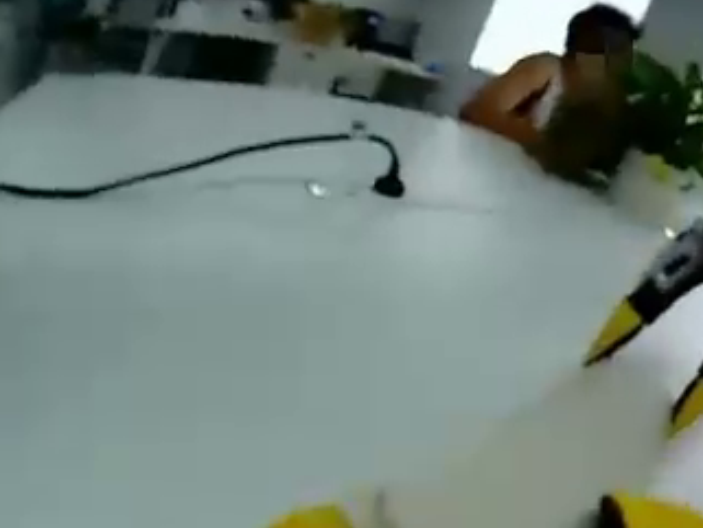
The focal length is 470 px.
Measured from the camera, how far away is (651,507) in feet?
0.25

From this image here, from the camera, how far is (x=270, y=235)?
0.32 meters

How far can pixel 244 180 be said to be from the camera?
39.5 centimetres

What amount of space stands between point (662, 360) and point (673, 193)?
0.58 m

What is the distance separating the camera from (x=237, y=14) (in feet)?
8.00

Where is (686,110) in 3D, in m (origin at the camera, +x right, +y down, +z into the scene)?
(0.623, -0.323, 0.685)

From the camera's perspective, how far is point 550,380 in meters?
0.23

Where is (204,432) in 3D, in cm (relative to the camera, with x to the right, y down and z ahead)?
(-6.1, 6.2, 16.5)

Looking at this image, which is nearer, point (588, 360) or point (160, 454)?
point (160, 454)

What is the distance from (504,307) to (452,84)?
3145mm

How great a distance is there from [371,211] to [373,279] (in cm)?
11.5

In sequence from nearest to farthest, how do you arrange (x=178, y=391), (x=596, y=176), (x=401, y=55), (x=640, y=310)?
(x=178, y=391) → (x=640, y=310) → (x=596, y=176) → (x=401, y=55)

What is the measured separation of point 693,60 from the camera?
6.653 ft

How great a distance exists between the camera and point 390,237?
1.174 feet

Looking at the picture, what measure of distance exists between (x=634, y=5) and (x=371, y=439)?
351.7cm

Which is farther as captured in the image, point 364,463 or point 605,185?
point 605,185

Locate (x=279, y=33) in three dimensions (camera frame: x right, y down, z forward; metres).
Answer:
(-0.516, -1.349, 2.502)

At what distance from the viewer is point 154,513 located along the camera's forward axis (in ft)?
0.42

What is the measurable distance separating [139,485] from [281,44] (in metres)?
2.69

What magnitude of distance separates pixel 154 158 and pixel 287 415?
12.44 inches

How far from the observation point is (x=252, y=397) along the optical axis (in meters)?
0.19

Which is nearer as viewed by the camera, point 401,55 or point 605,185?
point 605,185

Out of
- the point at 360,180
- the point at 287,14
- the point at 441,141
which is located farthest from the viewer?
the point at 287,14
